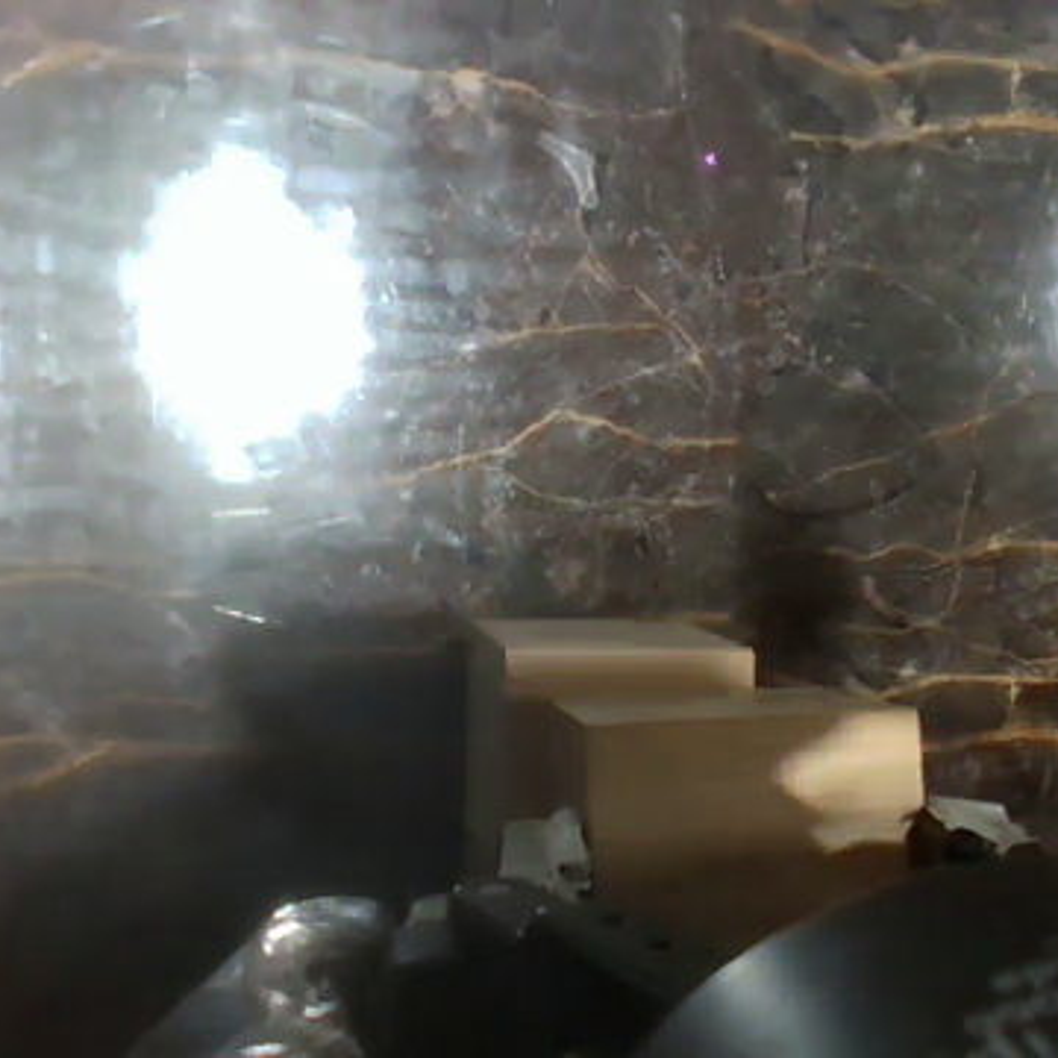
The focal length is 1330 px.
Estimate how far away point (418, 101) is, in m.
0.285
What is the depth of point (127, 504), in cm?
27.8
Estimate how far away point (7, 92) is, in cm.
27.0
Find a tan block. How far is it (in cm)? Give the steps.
Position in the image: (745, 794)
Edge pixels: (586, 825), (909, 812)
Apparent size = √((909 - 586)² + (825 - 812)²) = 323 px
True size ≈ 4.6 cm
Distance = focal length · true size / apparent size = 1330 · 4.6 / 323 = 18.9 cm
